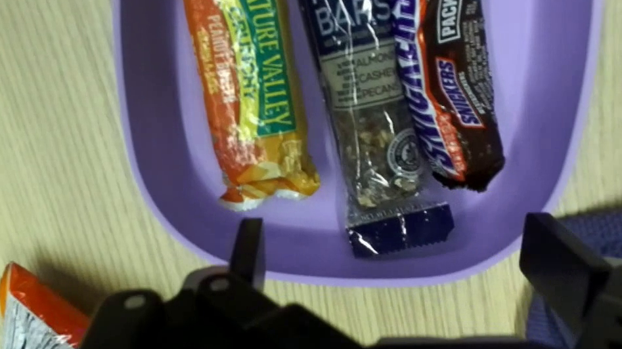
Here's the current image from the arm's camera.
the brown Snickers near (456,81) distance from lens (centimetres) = 18.6
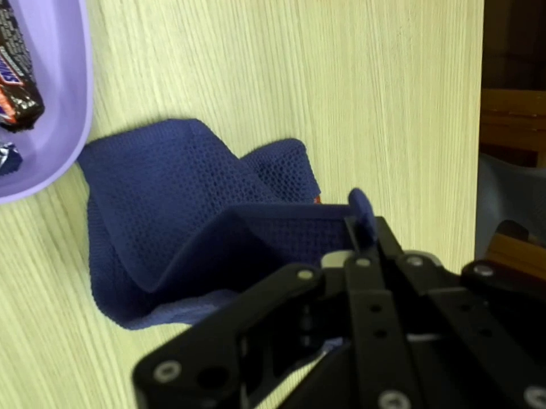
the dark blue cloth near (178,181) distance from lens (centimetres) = 32.0
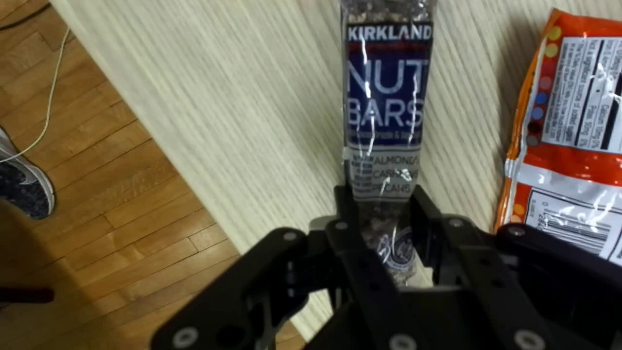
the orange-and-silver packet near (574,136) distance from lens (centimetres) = 15.1
